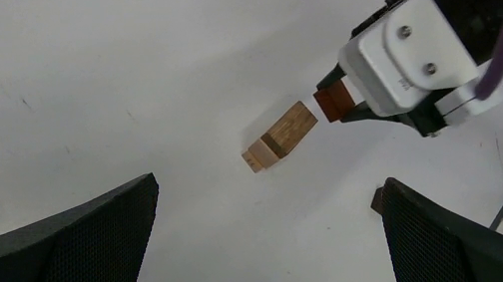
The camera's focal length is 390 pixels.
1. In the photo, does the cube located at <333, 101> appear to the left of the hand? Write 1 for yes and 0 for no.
0
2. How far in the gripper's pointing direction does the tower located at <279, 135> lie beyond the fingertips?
0.163 m along the approach axis.
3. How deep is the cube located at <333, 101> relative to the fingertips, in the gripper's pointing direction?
0.152 m or so.
